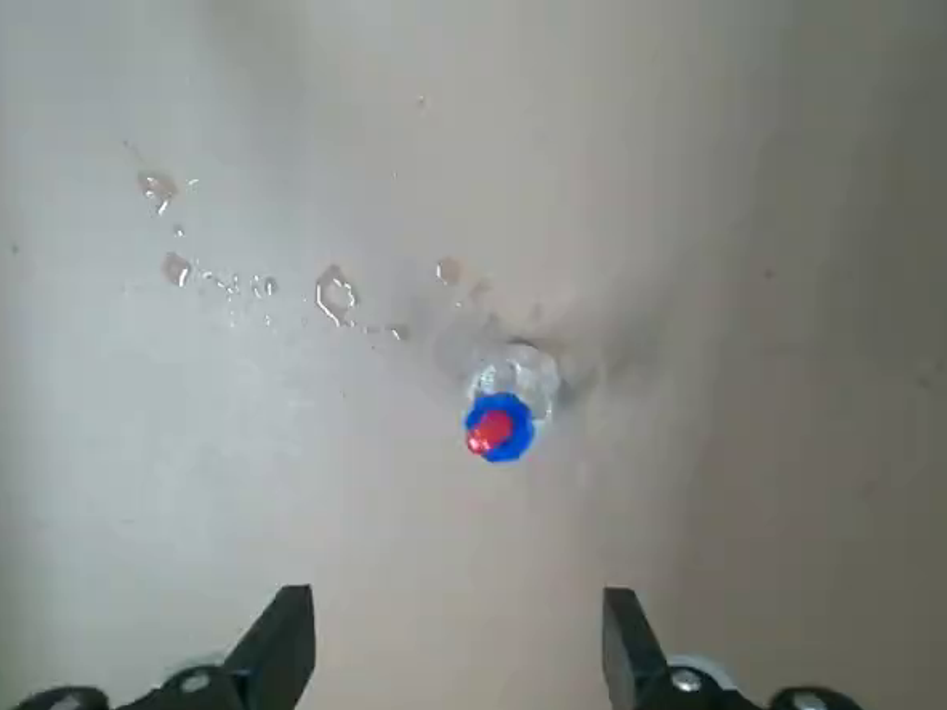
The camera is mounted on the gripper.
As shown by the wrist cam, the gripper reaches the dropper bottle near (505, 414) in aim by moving up.
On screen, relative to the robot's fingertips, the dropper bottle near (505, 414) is higher.
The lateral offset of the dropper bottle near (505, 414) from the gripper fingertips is 1.3 cm to the right.
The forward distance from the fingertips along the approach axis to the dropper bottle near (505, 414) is 16.0 cm.
